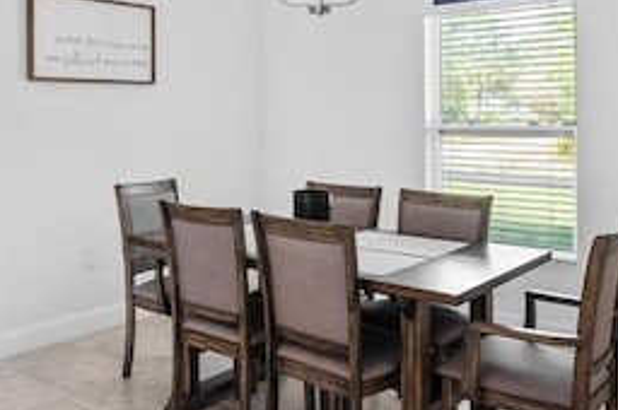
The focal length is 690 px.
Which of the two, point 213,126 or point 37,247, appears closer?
point 37,247

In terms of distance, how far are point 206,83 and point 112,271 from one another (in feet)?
4.84

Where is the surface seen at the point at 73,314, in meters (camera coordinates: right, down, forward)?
(-1.41, 0.65, 4.04)

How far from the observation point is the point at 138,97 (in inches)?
169

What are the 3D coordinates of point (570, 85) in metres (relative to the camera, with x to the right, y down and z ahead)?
(1.41, -0.68, 4.04)

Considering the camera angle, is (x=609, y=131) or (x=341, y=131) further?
(x=341, y=131)

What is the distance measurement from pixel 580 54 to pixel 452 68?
73 cm

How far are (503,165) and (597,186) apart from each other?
52 centimetres

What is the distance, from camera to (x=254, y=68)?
17.1 feet

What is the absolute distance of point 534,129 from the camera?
4.15 m

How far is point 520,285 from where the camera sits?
14.1ft

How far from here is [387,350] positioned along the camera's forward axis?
2.60m

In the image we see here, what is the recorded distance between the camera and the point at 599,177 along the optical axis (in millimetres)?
4011

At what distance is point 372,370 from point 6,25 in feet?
8.57

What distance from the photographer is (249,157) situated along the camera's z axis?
17.2ft

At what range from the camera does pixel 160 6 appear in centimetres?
437

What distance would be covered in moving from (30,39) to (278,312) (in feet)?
7.17

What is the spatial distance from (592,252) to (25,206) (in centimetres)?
286

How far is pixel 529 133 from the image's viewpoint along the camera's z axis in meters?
4.19

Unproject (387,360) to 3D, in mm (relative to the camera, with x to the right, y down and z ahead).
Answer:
(252, 528, 2530)
